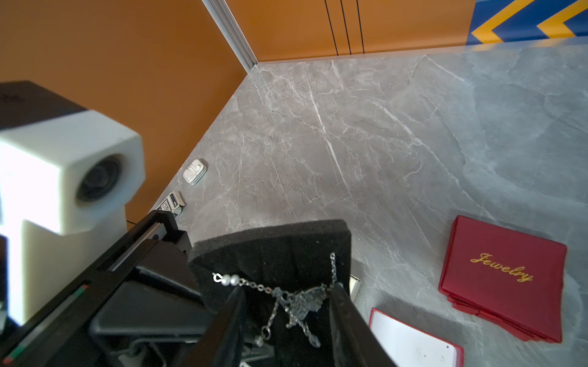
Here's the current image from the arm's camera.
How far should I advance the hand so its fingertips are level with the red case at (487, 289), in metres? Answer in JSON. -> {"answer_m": 0.079}
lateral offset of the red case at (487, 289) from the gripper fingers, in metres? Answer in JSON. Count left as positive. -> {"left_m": -0.201}
